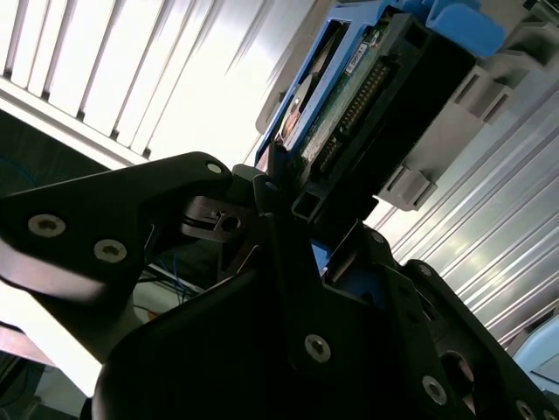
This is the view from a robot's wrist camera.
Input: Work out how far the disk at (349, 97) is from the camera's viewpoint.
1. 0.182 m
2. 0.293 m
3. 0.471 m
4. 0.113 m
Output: 4
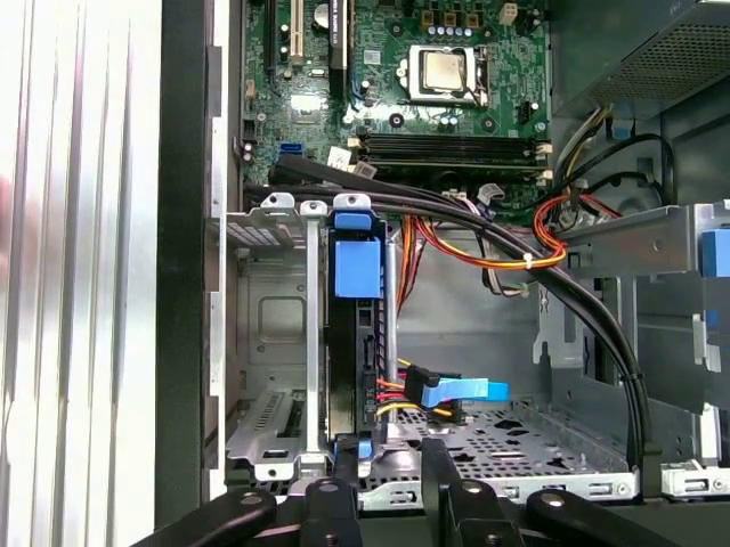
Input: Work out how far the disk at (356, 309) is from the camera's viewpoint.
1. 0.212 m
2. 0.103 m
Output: 1
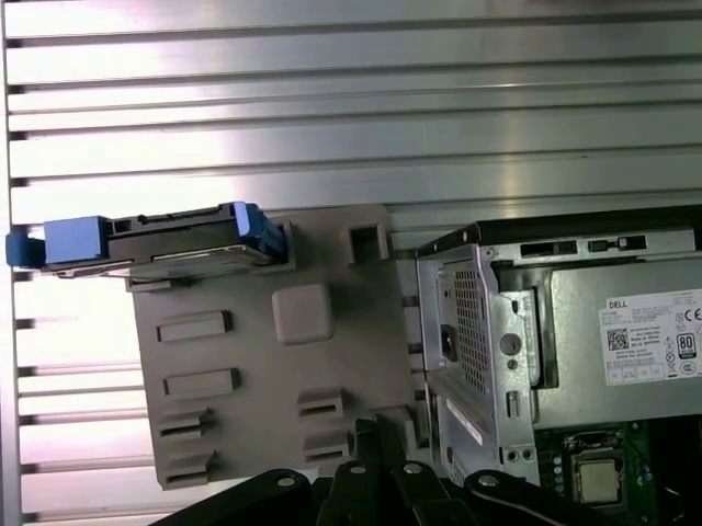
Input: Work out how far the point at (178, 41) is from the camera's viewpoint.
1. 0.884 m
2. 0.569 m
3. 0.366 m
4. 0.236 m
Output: 3
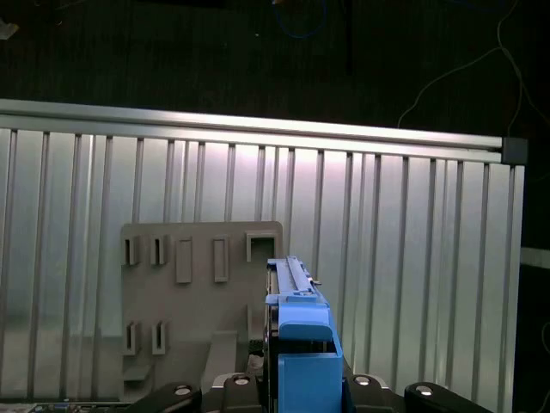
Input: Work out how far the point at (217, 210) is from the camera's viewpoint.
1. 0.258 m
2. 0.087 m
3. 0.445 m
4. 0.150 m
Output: 3
